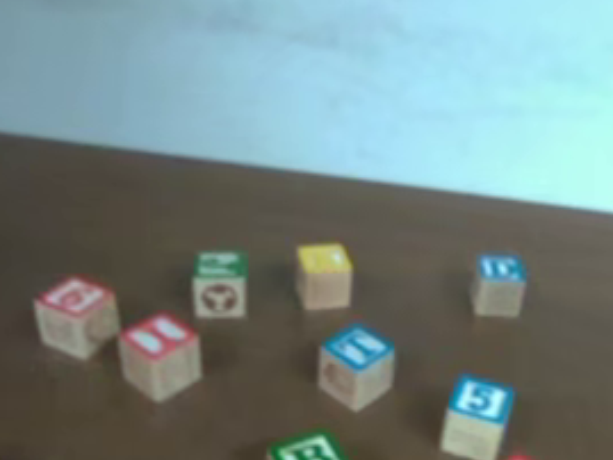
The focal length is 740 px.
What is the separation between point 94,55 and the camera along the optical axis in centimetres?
65.3

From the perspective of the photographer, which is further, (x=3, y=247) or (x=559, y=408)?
(x=3, y=247)

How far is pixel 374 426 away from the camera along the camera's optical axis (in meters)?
0.400

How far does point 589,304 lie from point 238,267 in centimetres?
24.5

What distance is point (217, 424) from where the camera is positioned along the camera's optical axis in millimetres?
403

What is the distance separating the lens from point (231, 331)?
471 millimetres

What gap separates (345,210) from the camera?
23.98 inches

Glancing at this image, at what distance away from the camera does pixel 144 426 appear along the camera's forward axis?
1.318 feet

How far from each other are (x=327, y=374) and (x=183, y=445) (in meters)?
0.083

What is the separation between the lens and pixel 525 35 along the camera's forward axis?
0.570m

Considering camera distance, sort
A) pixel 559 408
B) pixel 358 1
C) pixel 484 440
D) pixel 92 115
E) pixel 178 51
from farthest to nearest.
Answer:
pixel 92 115
pixel 178 51
pixel 358 1
pixel 559 408
pixel 484 440

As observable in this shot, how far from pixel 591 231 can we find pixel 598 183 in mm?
49

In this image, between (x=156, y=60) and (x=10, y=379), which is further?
(x=156, y=60)

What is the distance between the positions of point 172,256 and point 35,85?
0.228m

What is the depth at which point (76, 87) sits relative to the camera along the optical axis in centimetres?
67.1

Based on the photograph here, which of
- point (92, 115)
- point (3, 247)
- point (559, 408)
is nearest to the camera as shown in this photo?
point (559, 408)

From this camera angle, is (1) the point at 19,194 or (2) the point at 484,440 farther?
(1) the point at 19,194

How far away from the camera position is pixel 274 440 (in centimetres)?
39.2

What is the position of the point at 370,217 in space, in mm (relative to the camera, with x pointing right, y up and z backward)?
(53, 10, -604)

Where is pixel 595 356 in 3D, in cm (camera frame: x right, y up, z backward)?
(18.7, -8.2, -45.4)

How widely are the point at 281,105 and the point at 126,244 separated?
0.177 metres

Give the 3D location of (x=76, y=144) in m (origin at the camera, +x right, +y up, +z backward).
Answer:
(-0.190, 0.071, -0.693)

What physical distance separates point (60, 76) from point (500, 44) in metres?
0.359
